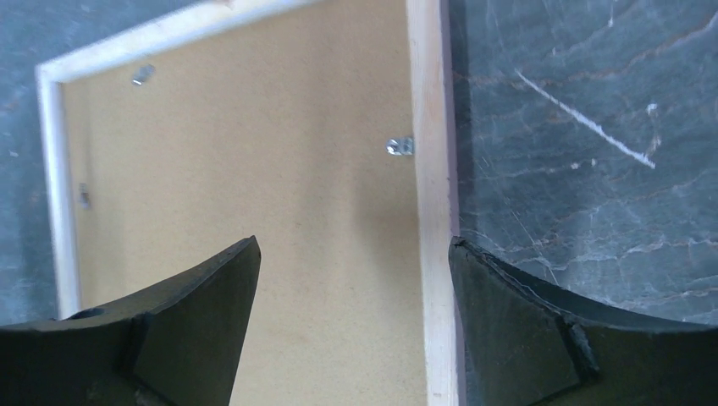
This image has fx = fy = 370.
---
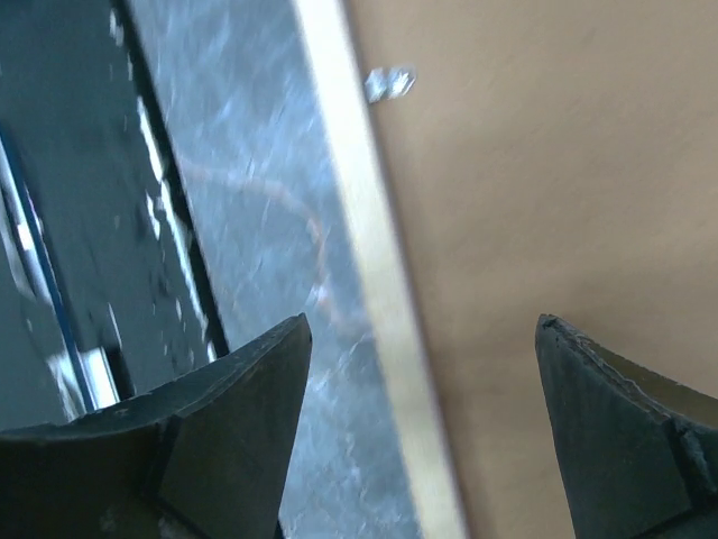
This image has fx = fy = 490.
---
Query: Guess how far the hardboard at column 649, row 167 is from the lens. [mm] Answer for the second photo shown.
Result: Around 163 millimetres.
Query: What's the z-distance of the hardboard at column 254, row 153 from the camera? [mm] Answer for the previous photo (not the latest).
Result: Around 234 millimetres.
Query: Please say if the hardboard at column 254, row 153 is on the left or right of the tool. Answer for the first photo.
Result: Left.
